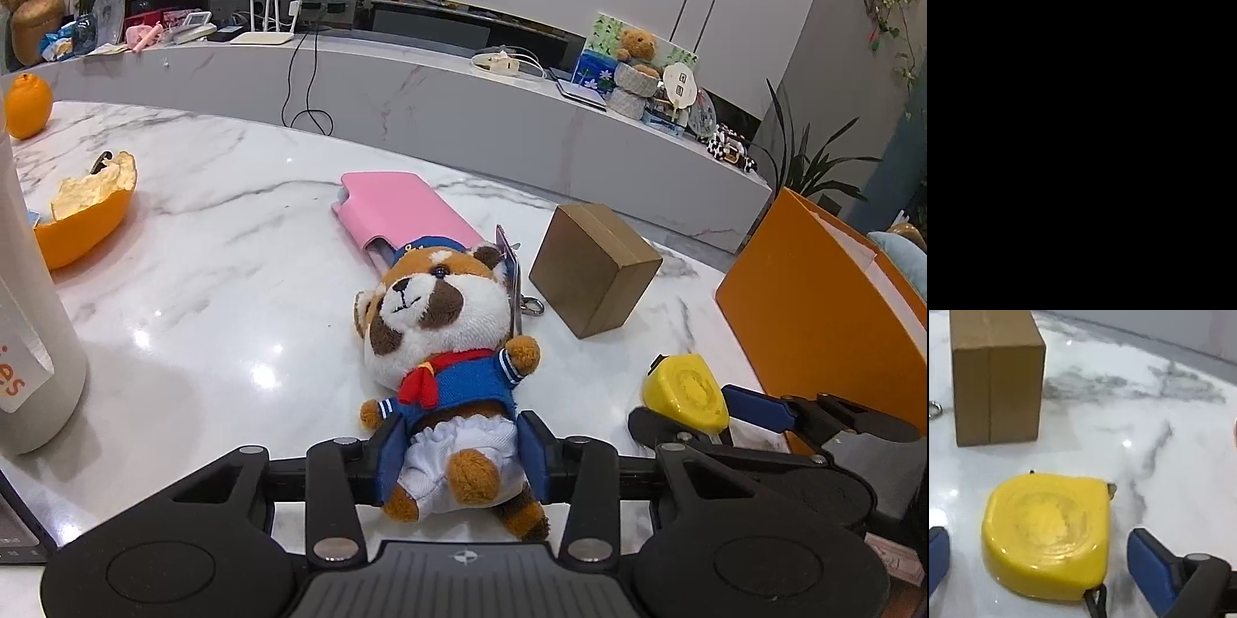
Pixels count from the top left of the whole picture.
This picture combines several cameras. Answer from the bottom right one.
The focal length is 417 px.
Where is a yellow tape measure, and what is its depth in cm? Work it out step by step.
Pixel: (1048, 534)
Edges: (981, 541), (1109, 551)
Span in the image = sqrt((1109 - 981)**2 + (551 - 541)**2) = 128 px
Real span ~ 4.8 cm
Depth = focal length * real span / span in the image = 417 * 4.8 / 128 = 15.6 cm
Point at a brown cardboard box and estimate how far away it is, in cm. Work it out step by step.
Pixel: (996, 369)
Edges: (952, 373), (1044, 368)
Span in the image = sqrt((1044 - 952)**2 + (373 - 368)**2) = 92 px
Real span ~ 4.2 cm
Depth = focal length * real span / span in the image = 417 * 4.2 / 92 = 19.0 cm
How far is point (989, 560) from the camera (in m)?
0.152
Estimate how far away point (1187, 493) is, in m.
0.201
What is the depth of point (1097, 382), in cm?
26.9
